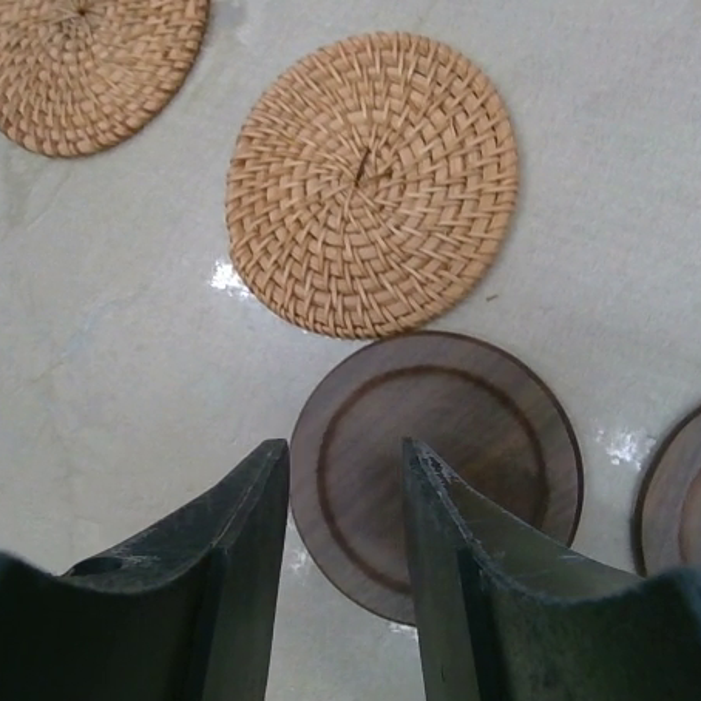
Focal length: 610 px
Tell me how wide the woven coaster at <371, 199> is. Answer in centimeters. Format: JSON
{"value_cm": 9.6}

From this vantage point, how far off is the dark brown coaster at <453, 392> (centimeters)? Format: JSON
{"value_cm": 18.4}

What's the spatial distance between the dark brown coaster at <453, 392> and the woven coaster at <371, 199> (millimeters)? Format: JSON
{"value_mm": 67}

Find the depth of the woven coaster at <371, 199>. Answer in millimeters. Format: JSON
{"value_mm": 193}

